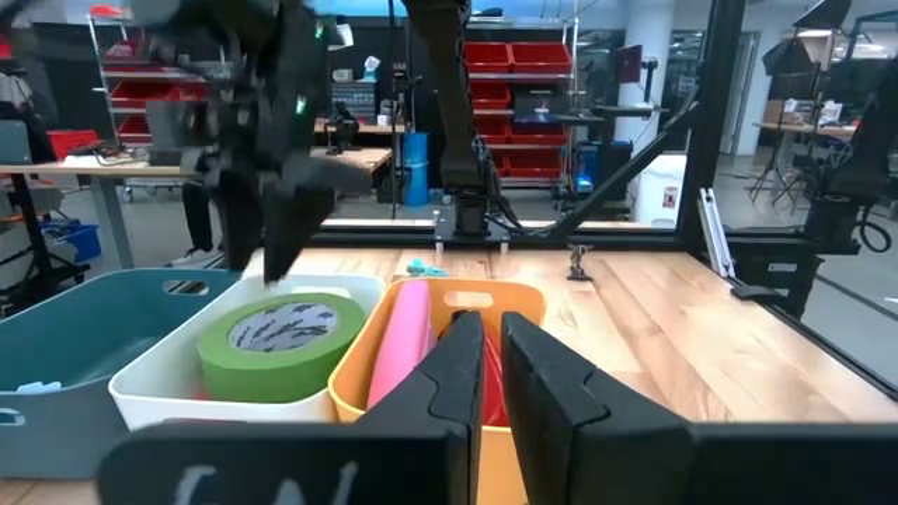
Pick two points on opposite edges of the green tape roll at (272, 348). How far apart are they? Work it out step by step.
Actual size ≈ 10.4 cm
Opposite edges: (198, 347), (347, 347)
Apparent size = 347 - 198 = 149 px
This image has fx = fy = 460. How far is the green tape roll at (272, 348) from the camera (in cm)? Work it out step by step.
Distance from the camera = focal length * actual size / apparent size = 460 * 10.4 / 149 = 32.1 cm
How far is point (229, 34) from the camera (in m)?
0.288
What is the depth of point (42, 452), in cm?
29.9
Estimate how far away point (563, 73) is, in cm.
397.4
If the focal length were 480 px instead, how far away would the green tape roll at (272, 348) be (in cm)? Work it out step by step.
Distance from the camera = focal length * actual size / apparent size = 480 * 10.4 / 149 = 33.5 cm
